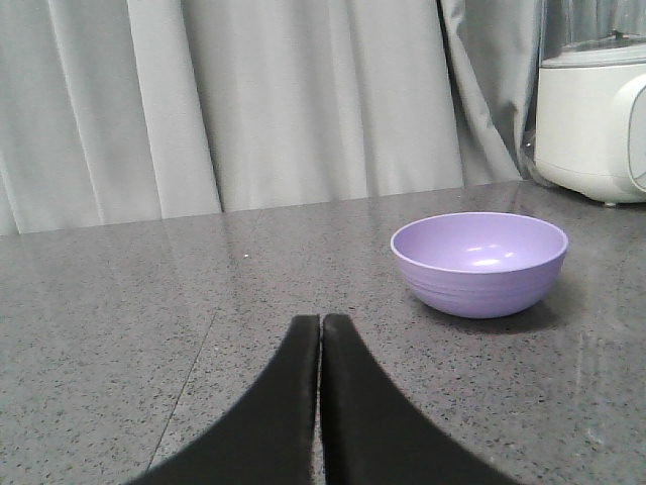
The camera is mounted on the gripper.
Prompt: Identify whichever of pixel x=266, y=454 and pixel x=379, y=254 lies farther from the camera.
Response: Pixel x=379, y=254.

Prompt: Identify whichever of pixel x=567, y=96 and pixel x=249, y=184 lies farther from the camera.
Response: Pixel x=249, y=184.

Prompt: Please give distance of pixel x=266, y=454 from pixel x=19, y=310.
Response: 539mm.

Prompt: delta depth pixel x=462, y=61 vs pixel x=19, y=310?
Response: 219mm.

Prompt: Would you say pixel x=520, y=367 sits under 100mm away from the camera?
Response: Nope.

